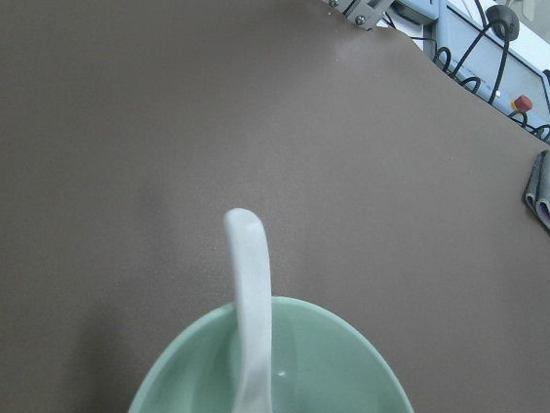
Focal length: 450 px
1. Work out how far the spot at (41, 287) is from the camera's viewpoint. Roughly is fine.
24 centimetres.
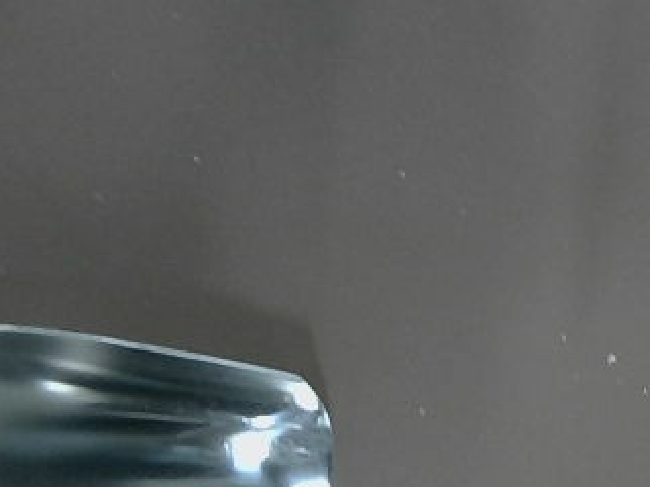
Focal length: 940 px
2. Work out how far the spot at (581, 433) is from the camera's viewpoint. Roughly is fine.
33 centimetres.
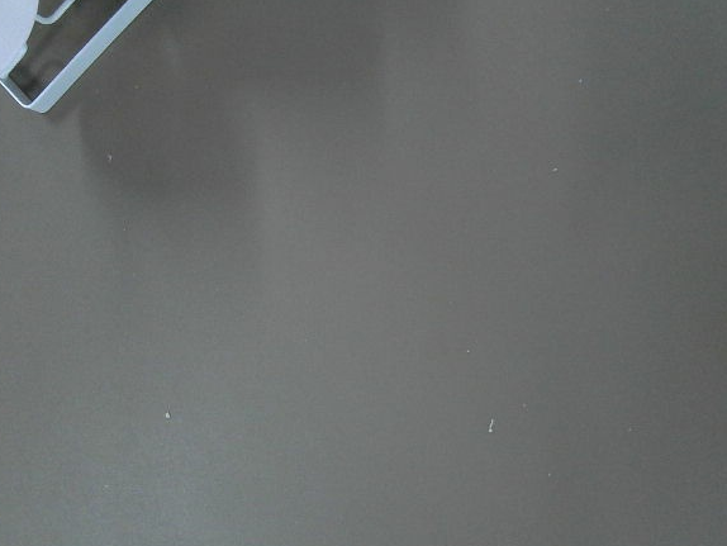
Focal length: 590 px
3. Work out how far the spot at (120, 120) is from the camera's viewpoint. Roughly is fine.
34 centimetres.
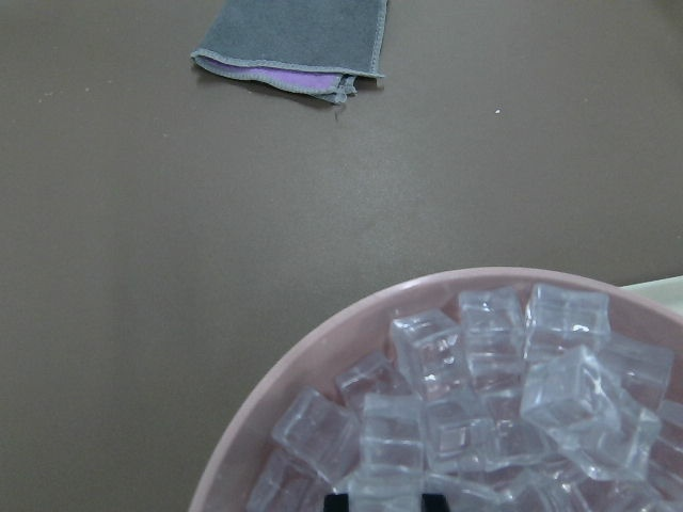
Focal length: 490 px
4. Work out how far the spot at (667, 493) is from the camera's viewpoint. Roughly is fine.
17 centimetres.
